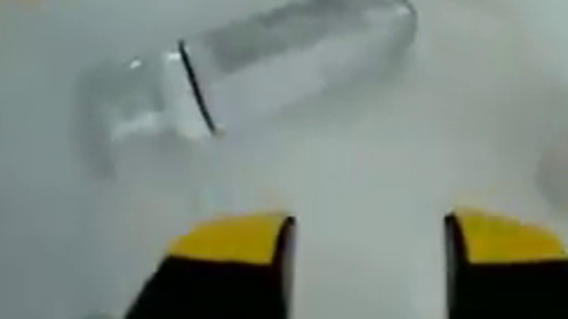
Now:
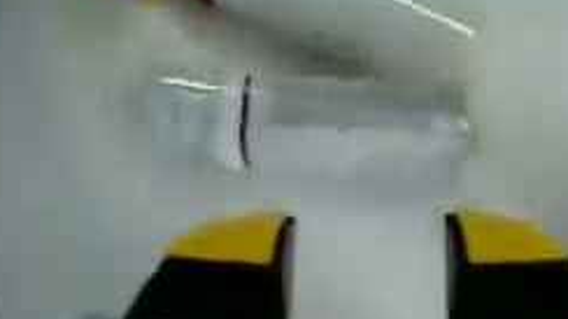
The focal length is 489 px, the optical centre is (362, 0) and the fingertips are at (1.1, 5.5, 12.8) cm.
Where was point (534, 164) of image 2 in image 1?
[506, 94]
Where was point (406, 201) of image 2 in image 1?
[375, 118]
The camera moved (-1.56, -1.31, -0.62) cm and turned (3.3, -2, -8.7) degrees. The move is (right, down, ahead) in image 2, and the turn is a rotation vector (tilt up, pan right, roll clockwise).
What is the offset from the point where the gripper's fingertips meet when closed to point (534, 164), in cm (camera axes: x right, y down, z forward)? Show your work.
Match in image 1: (506, 94)
Lens distortion: too large to triangulate
Estimated depth ≈ 18.8 cm
Right of the camera ≈ 7.2 cm
Down from the camera ≈ 6.9 cm
From the fingertips = (right, down, depth) - fingertips = (7.2, 6.9, 18.8) - (1.1, 5.5, 12.8) = (6.1, 1.4, 6.0) cm
Would the fingertips close on that exact spot? no
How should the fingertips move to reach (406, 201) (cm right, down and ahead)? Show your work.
Match in image 1: (375, 118)
Lens distortion: too large to triangulate
Estimated depth ≈ 17.1 cm
Right of the camera ≈ 1.6 cm
Down from the camera ≈ 7.5 cm
From the fingertips = (right, down, depth) - fingertips = (1.6, 7.5, 17.1) - (1.1, 5.5, 12.8) = (0.5, 2.0, 4.3) cm
Would the fingertips close on that exact spot? no
